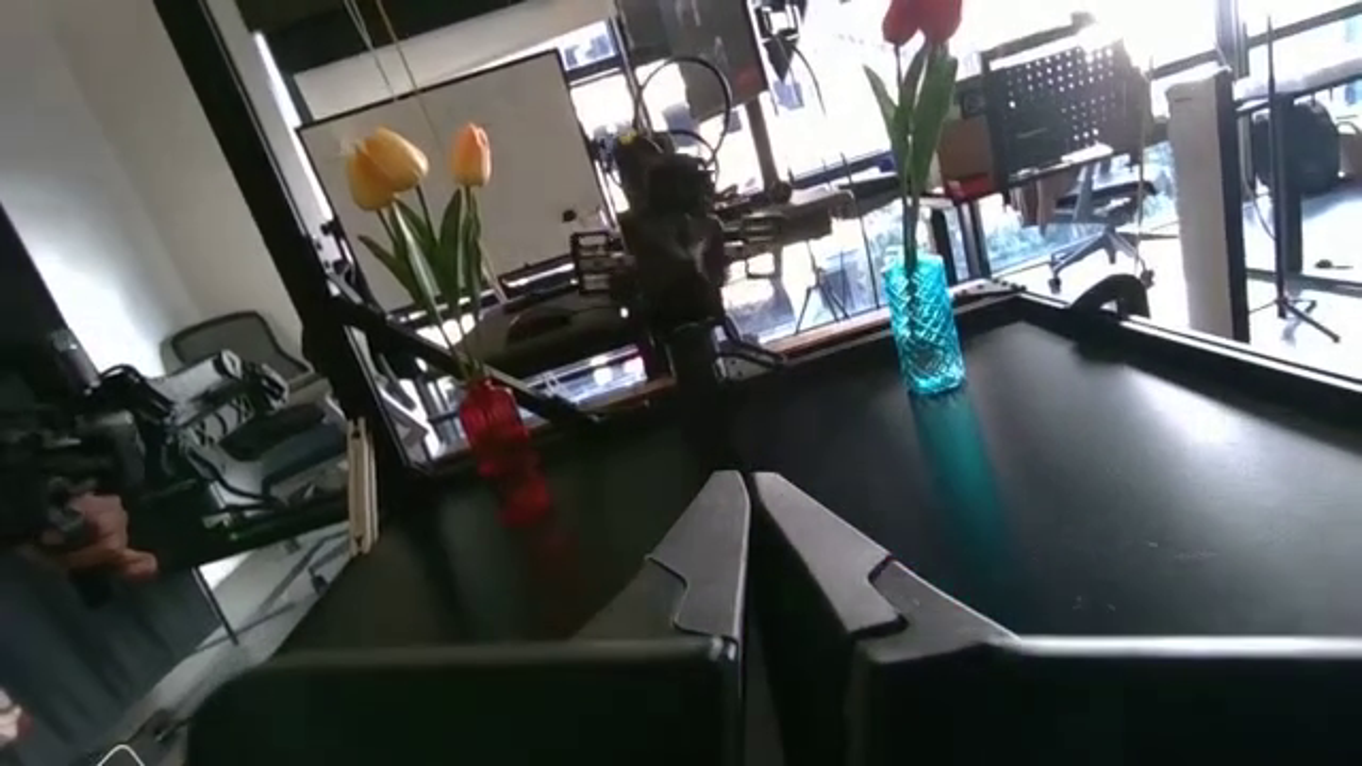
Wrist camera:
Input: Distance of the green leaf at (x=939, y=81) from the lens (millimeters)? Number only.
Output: 542
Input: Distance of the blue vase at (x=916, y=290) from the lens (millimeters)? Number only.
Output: 601
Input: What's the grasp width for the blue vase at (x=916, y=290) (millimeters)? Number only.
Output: 55
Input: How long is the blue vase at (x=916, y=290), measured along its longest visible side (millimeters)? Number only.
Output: 112
